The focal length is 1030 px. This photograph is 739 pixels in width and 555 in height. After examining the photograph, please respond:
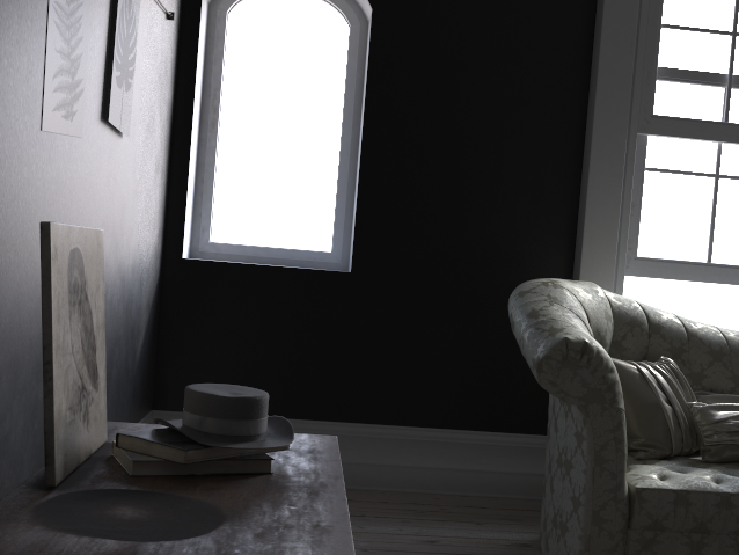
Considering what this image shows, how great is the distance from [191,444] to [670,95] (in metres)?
3.92

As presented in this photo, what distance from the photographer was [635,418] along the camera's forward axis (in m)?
4.07

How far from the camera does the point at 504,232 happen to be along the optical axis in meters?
5.20

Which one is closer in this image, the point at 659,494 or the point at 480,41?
the point at 659,494

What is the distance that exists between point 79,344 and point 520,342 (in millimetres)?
2168

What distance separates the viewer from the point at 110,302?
383 centimetres

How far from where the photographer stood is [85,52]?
3132 mm

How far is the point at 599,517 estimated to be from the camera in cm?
356

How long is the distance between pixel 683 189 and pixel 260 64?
2297 mm

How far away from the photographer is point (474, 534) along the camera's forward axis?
441cm

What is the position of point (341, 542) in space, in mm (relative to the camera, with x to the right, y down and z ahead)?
(-42, 395, 1524)

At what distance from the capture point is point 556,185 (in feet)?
17.1

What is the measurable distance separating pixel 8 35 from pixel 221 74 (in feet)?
10.0

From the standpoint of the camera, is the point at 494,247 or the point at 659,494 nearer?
the point at 659,494

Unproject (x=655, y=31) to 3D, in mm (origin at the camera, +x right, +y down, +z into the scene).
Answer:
(1433, -1233, 5111)

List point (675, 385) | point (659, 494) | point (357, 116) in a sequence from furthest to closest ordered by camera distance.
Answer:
point (357, 116) > point (675, 385) > point (659, 494)

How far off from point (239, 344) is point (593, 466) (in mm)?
2151

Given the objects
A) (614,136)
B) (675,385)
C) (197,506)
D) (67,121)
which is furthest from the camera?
(614,136)

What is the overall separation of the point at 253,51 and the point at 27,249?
3004mm

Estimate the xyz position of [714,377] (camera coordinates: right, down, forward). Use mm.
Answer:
(1554, 449, 4536)

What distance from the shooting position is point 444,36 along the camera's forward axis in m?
5.16

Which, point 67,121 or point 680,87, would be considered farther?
point 680,87

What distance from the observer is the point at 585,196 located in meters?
5.10
